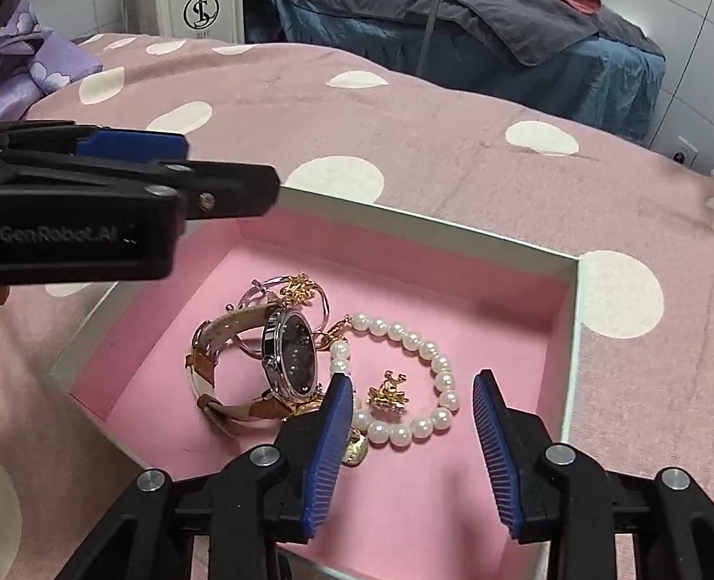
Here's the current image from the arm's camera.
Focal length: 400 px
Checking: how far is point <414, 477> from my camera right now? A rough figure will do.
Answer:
147 millimeters
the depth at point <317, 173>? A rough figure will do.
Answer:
280 millimeters
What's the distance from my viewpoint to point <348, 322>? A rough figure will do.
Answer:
198 millimeters
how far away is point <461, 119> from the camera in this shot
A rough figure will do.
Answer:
327 millimeters
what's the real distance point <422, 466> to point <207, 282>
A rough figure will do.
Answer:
155 millimeters
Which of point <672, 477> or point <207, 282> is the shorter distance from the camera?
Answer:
Point <672, 477>
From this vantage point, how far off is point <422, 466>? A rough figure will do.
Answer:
150 millimeters
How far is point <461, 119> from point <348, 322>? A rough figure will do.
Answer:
235 millimeters
